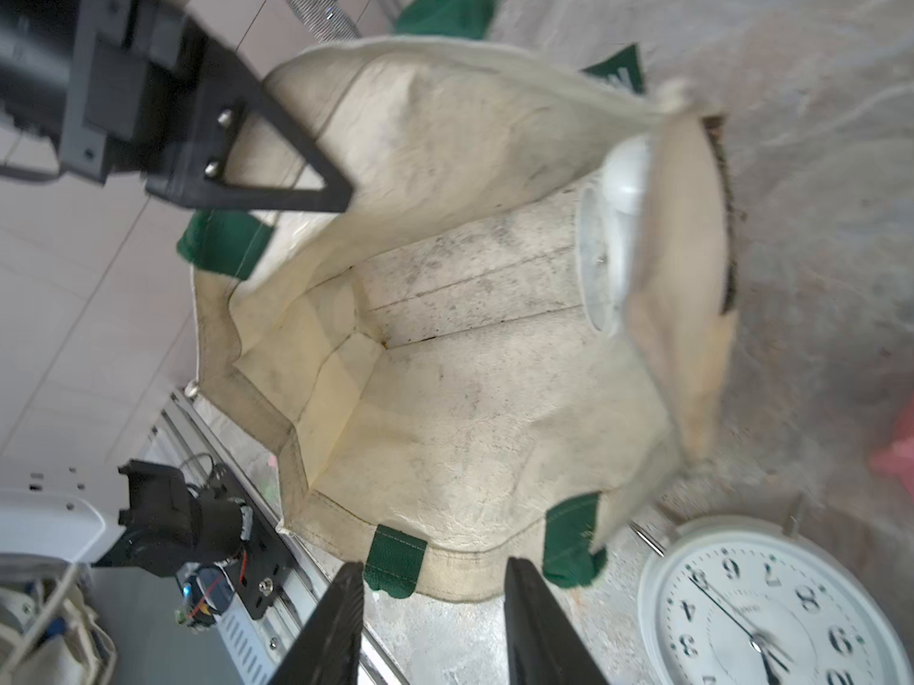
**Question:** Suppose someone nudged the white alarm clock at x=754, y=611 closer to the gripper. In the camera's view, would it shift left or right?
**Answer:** left

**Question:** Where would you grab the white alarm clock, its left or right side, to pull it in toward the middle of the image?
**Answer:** left

